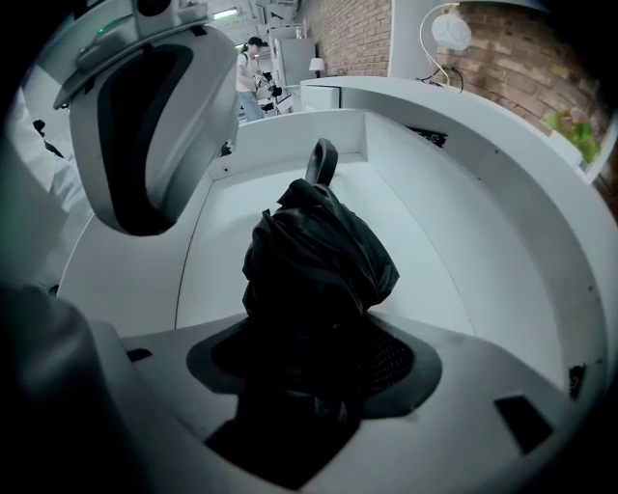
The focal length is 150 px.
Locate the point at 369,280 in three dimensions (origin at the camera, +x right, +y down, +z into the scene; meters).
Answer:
(0.037, 0.022, 0.088)

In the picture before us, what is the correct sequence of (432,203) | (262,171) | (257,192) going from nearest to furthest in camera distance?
(432,203)
(257,192)
(262,171)

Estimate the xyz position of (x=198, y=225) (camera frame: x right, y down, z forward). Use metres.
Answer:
(-0.174, -0.032, 0.191)

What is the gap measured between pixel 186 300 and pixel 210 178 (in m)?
0.239

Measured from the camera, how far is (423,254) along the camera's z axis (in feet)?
0.439

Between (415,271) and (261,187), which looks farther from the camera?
(261,187)

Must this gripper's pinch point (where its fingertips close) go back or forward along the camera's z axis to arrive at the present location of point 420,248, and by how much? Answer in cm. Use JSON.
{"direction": "forward", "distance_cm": 3.1}

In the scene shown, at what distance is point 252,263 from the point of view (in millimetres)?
87

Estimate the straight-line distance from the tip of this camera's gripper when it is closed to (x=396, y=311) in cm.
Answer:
8.0

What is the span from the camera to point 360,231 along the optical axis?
3.87 inches

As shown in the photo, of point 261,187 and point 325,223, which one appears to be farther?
point 261,187

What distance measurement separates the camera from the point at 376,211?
0.565ft

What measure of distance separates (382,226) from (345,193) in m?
0.071

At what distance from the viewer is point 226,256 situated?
0.156m

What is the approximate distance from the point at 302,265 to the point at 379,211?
0.140m

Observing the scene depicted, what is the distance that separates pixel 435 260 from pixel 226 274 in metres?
0.223

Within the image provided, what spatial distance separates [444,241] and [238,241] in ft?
0.747

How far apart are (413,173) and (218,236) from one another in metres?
0.252

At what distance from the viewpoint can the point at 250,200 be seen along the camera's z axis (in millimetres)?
204

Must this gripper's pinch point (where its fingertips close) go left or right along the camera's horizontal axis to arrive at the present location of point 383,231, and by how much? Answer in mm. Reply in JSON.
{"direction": "right", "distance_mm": 89}

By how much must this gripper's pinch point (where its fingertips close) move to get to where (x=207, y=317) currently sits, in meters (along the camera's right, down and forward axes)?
(-0.098, 0.019, 0.013)

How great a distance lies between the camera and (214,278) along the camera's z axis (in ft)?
0.466

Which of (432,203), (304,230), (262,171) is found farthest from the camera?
(262,171)

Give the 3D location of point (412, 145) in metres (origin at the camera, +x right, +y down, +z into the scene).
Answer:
(0.111, -0.111, 0.123)

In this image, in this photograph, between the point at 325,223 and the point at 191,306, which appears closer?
the point at 325,223

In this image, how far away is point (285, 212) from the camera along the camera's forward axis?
0.314 ft

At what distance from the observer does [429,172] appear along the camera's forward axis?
0.114m
